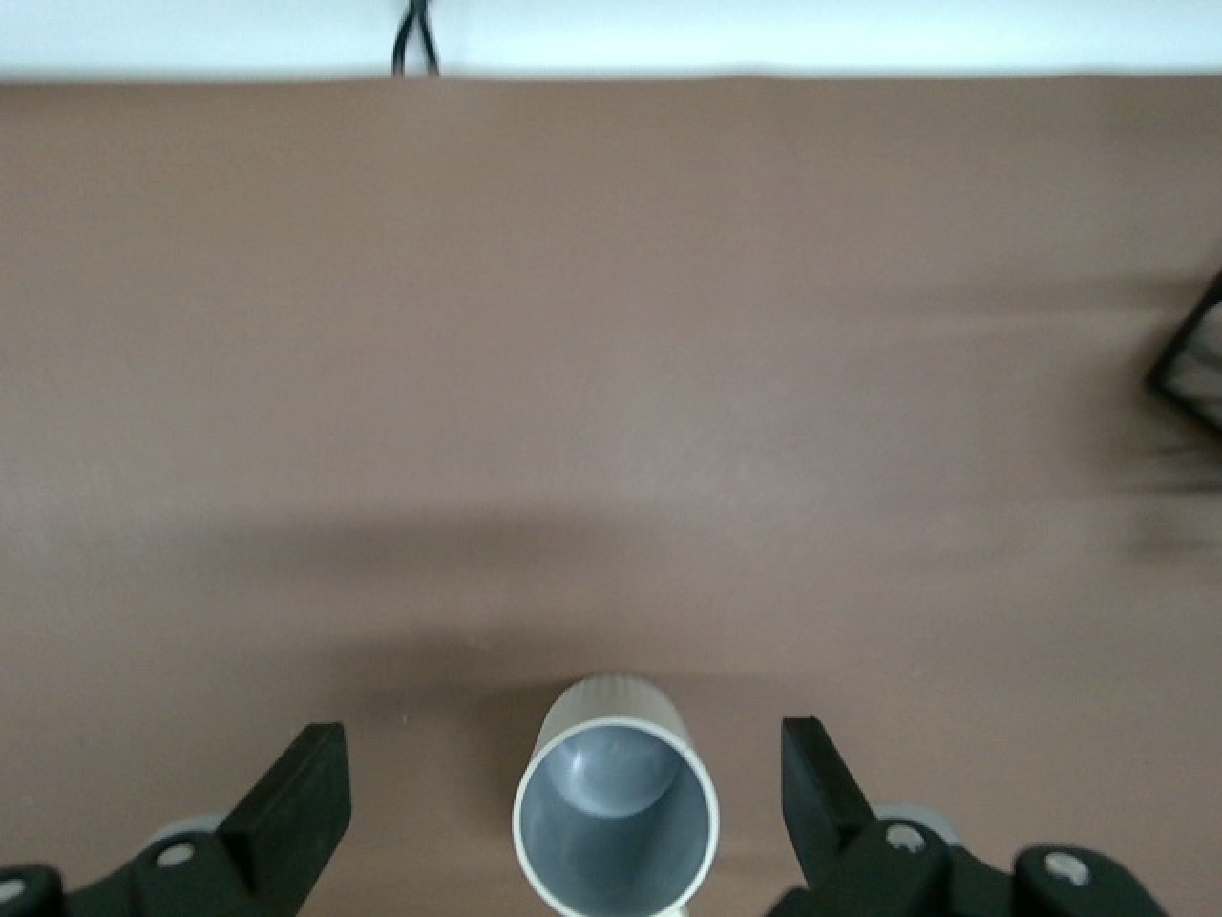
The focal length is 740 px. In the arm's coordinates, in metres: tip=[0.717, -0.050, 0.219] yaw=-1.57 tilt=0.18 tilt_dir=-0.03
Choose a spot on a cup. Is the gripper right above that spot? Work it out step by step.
Cup: pixel (617, 820)
Where the gripper would land: (590, 602)
Offset right in the image ≈ 0.013 m
Offset up in the image ≈ -0.111 m
Image right, in the arm's axes = (cos(yaw), sin(yaw)) = (cos(-1.57), sin(-1.57)) = (0.001, -1.000)
Image up, in the arm's axes = (-sin(yaw), cos(yaw)) = (1.000, 0.001)
Move = offset right * image right + offset up * image up = 0.013 * (0.001, -1.000) + (-0.111) * (1.000, 0.001) = (-0.111, -0.013) m
New position = tip + move = (0.717, -0.050) + (-0.111, -0.013) = (0.606, -0.063) m
Length of the move = sqrt((-0.111)^2 + (-0.013)^2) = 0.112 m
Lined up (within 0.02 m)? 0.112 >= 0.02, so no
